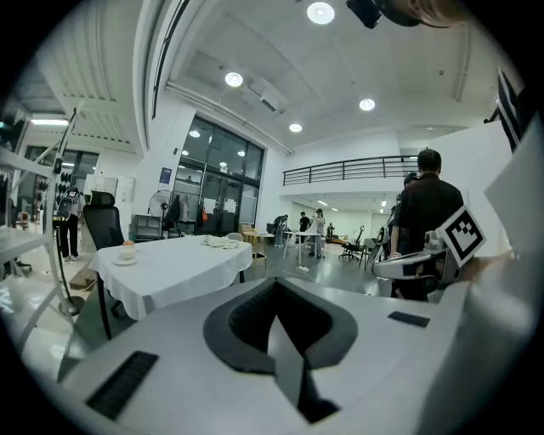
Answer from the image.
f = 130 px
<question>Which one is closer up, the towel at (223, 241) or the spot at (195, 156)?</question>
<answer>The towel at (223, 241).</answer>
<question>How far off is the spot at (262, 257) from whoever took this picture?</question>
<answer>226.2 cm.</answer>
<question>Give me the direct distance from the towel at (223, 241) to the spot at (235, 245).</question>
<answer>11.7 cm.</answer>
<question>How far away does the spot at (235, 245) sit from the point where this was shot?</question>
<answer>106.8 cm.</answer>
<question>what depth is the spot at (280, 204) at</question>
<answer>636.5 cm.</answer>
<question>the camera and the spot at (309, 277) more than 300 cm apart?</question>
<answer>No.</answer>
